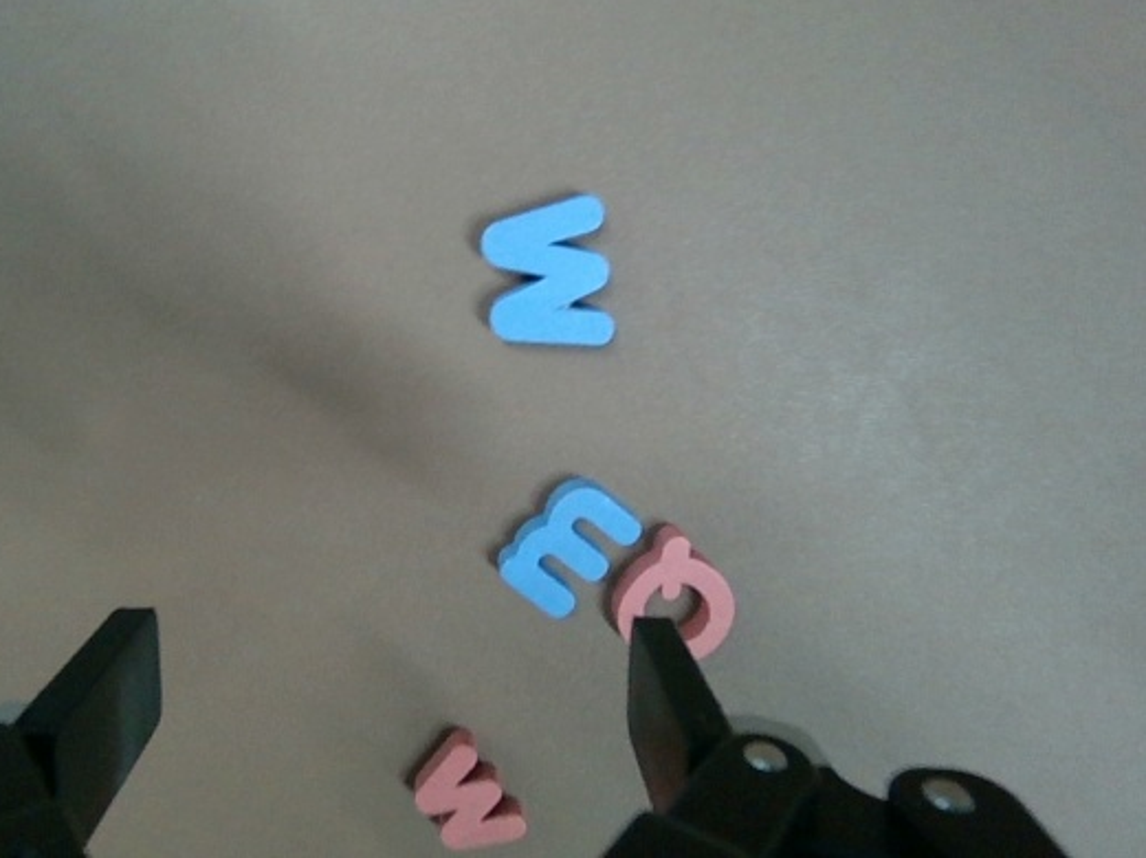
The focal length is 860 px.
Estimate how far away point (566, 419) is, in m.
0.23
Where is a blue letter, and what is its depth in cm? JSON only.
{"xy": [542, 313], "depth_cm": 21.8}
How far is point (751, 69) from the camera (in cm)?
21.5
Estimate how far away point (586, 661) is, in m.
0.24
